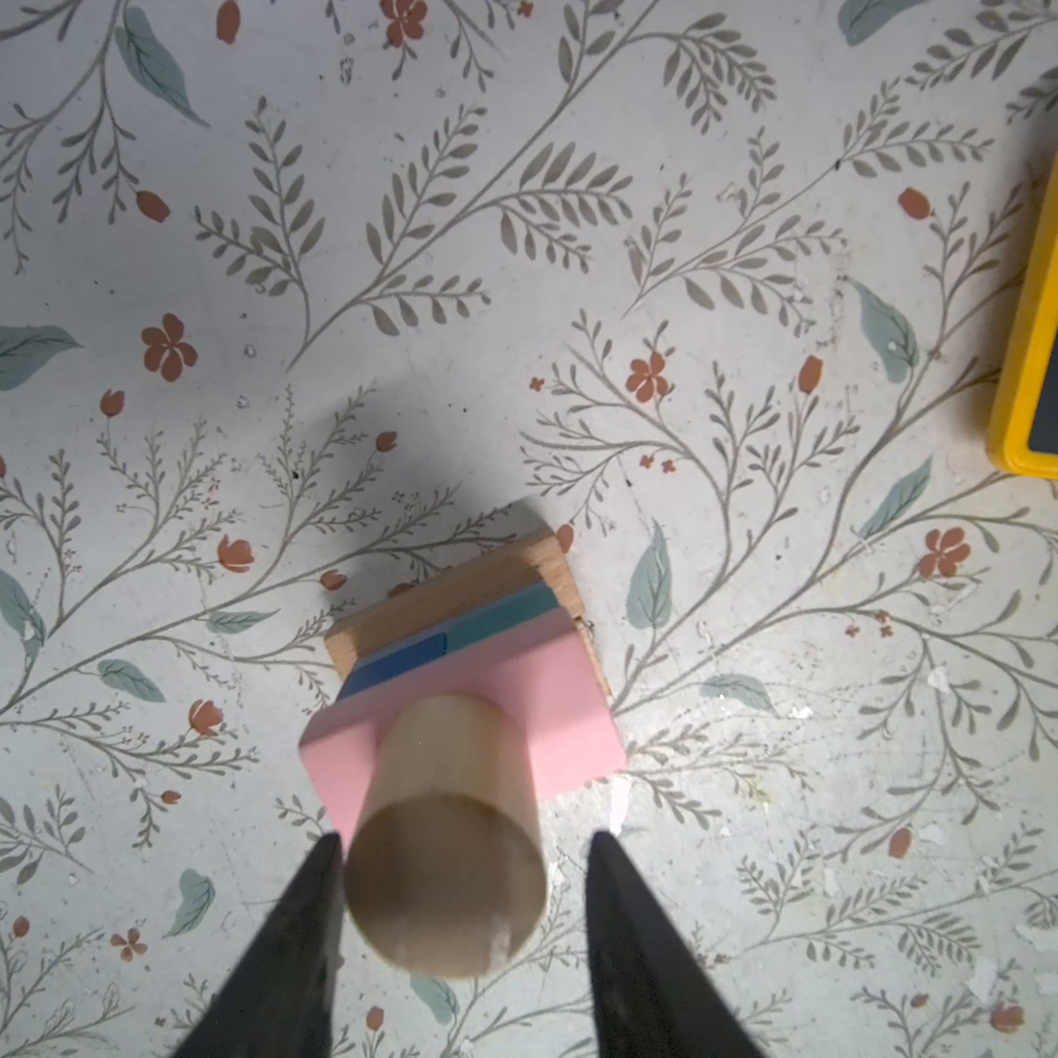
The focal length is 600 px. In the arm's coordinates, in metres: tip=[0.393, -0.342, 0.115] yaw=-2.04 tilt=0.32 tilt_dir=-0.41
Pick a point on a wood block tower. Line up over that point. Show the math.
Wood block tower: at (569, 724)
Spot straight below the gripper: (457, 873)
Gap right in the picture ~ 0.021 m
Gap up in the picture ~ 0.012 m
Picture right, in the arm's axes = (cos(yaw), sin(yaw)) = (cos(-2.04), sin(-2.04)) = (-0.452, -0.892)
Picture up, in the arm's axes = (-sin(yaw), cos(yaw)) = (0.892, -0.452)
Move = gap right * picture right + gap up * picture up = 0.021 * (-0.452, -0.892) + 0.012 * (0.892, -0.452) = (0.001, -0.024) m
New position = tip + move = (0.393, -0.342) + (0.001, -0.024) = (0.394, -0.366) m
Length of the move = sqrt(0.001**2 + (-0.024)**2) = 0.024 m
Lined up before the move (within 0.02 m)? 0.024 >= 0.02, so no
